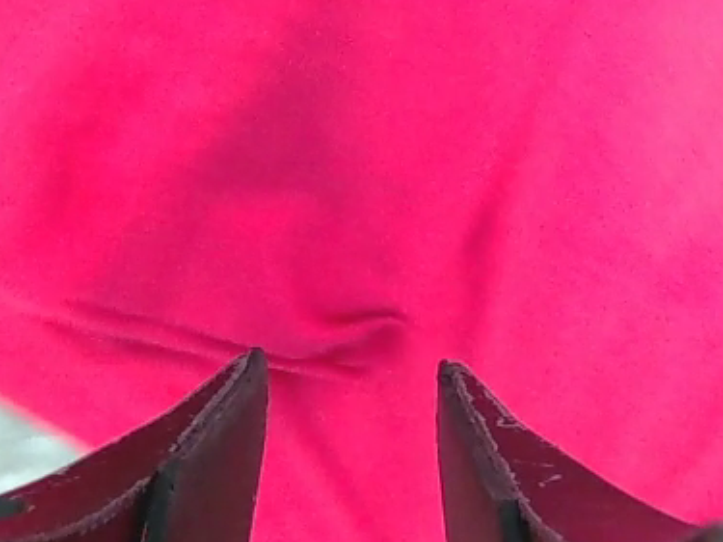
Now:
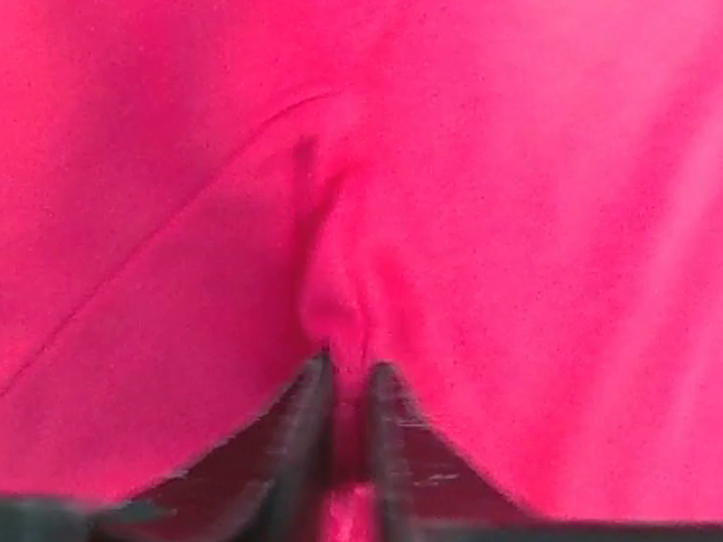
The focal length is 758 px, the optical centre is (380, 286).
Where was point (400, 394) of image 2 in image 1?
on the gripper
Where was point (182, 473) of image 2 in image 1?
on the gripper
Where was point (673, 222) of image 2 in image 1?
out of view
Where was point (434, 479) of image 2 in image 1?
on the gripper
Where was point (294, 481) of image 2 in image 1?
on the gripper
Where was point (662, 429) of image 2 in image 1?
out of view
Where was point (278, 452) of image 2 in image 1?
on the gripper
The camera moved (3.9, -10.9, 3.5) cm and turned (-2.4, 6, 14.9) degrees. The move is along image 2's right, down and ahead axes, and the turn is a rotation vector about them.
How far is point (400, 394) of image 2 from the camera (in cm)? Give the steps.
In image 1: it moves with the camera, so can't triangulate
Depth by eye ~ 12.1 cm
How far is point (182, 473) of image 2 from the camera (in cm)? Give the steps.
In image 1: it moves with the camera, so can't triangulate
Depth by eye ~ 8.8 cm
